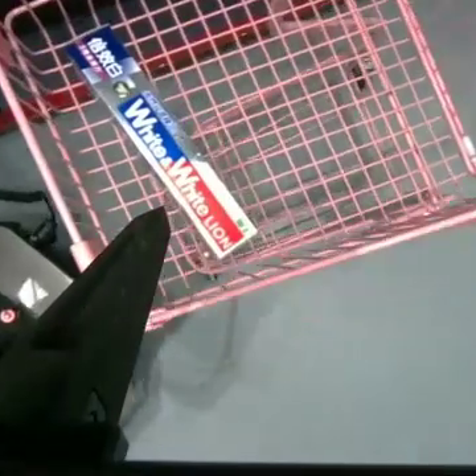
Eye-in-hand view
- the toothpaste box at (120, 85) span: 9.4 inches.
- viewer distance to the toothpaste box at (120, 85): 15.6 inches.
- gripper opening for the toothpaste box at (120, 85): 1.7 inches.
